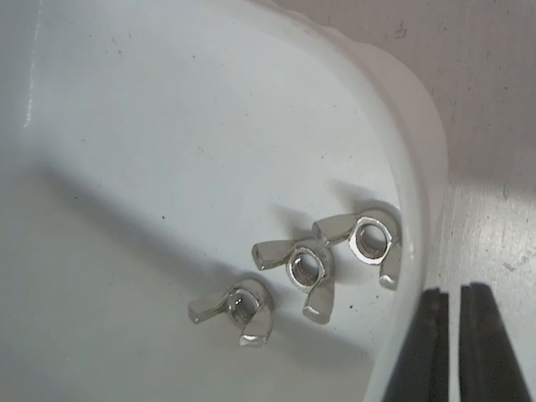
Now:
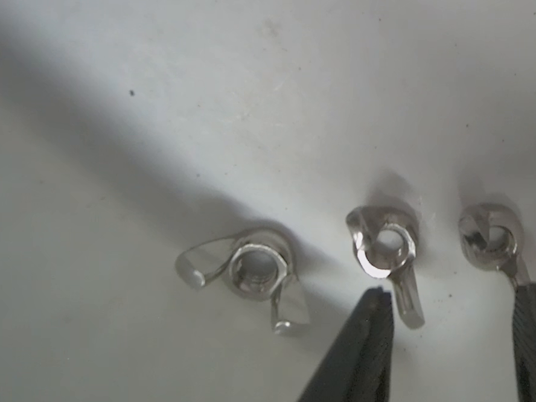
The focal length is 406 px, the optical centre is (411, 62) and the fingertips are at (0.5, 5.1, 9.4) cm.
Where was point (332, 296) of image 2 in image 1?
[292, 315]
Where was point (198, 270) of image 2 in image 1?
[194, 311]
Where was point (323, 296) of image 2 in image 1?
[286, 315]
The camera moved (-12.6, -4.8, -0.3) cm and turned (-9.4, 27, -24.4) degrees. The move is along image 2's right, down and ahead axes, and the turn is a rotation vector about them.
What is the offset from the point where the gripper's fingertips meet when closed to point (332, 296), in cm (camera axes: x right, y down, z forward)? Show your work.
Match in image 1: (292, 315)
Lens distortion: small
Corrected for the turn = (292, 315) rotated by (9.4, -27, 24.4) degrees = (-65, 170)
Parallax in x = -65 - 332 = -397 px
Pixels from centre = -65 - 411 = -476 px
Depth = (focal length * move right - pixels from centre * move ahead) / parallax = (406 * (-12.6) - (-476) * (-0.3)) / (-397) = (-5115.6 - 142.8) / (-397) = -5258.4 / (-397) = 13.2 cm
Right of the camera: about -2.6 cm
Down from the camera: about 7.1 cm
From the fingertips = (right, down, depth) - fingertips = (-2.6, 7.1, 13.2) - (0.5, 5.1, 9.4) = (-3.1, 2.0, 3.8) cm
Between the fingers? no
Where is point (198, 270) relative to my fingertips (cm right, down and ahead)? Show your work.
Match in image 1: (194, 311)
Lens distortion: small
Corrected for the turn = (194, 311) rotated by (9.4, -27, 24.4) degrees = (-264, 130)
Parallax in x = -264 - 198 = -462 px
Pixels from centre = -264 - 411 = -675 px
Depth = (focal length * move right - pixels from centre * move ahead) / parallax = (406 * (-12.6) - (-675) * (-0.3)) / (-462) = (-5115.6 - 202.5) / (-462) = -5318.1 / (-462) = 11.5 cm
Right of the camera: about -6.1 cm
Down from the camera: about 5.5 cm
From the fingertips = (right, down, depth) - fingertips = (-6.1, 5.5, 11.5) - (0.5, 5.1, 9.4) = (-6.6, 0.4, 2.1) cm
Between the fingers? no
